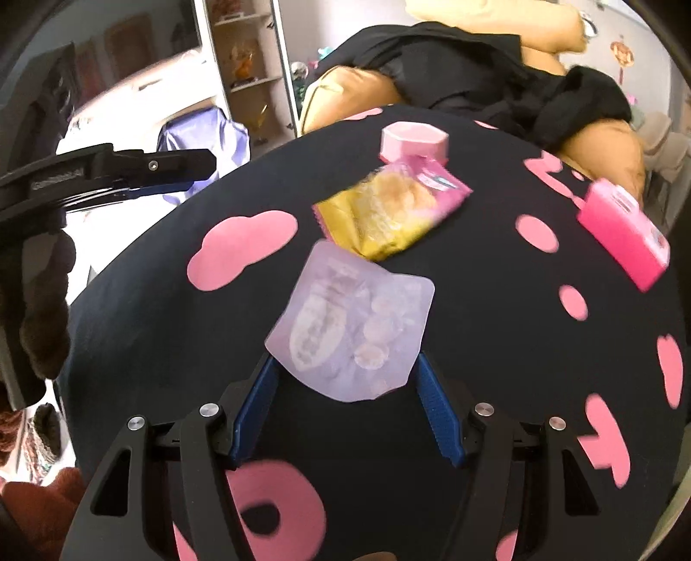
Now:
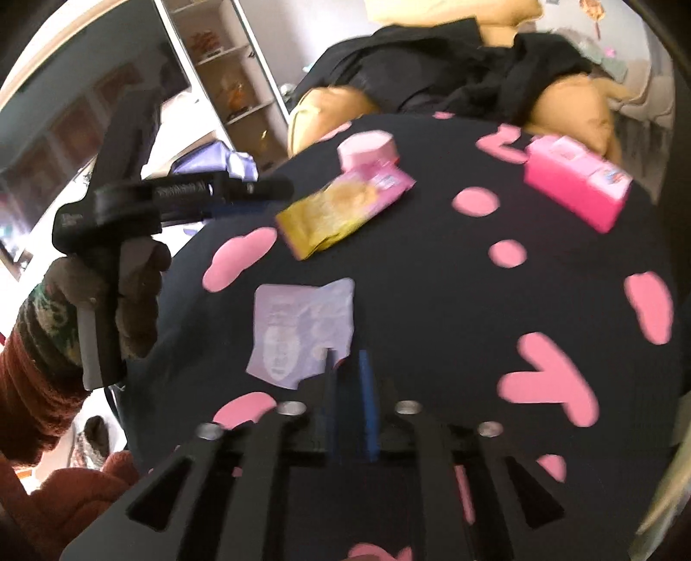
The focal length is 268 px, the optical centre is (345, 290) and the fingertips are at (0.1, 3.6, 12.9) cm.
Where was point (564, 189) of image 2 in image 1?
[615, 239]
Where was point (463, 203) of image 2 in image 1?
[525, 230]
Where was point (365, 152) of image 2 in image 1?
[418, 143]
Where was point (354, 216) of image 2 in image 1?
[410, 221]
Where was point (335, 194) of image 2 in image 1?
[384, 188]
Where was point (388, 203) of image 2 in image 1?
[449, 213]
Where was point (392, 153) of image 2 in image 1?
[444, 153]
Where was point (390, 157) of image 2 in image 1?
[440, 157]
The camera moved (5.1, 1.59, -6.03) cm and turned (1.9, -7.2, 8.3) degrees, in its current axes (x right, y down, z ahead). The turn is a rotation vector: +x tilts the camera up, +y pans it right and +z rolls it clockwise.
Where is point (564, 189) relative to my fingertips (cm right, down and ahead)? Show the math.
Same point in image 1: (615, 239)
Lens distortion: too large to triangulate
Estimated depth ≈ 18.0 cm
Right of the camera ≈ 21.3 cm
Down from the camera ≈ -9.8 cm
From the fingertips = (right, down, depth) - fingertips = (21.3, -9.8, 18.0) - (0.1, 3.6, 12.9) = (21.2, -13.4, 5.1) cm
Would the fingertips close on that exact spot? no
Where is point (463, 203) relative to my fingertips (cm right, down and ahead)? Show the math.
Same point in image 1: (525, 230)
Lens distortion: too large to triangulate
Estimated depth ≈ 22.3 cm
Right of the camera ≈ 11.0 cm
Down from the camera ≈ -8.1 cm
From the fingertips = (right, down, depth) - fingertips = (11.0, -8.1, 22.3) - (0.1, 3.6, 12.9) = (10.9, -11.7, 9.4) cm
Would the fingertips close on that exact spot? no
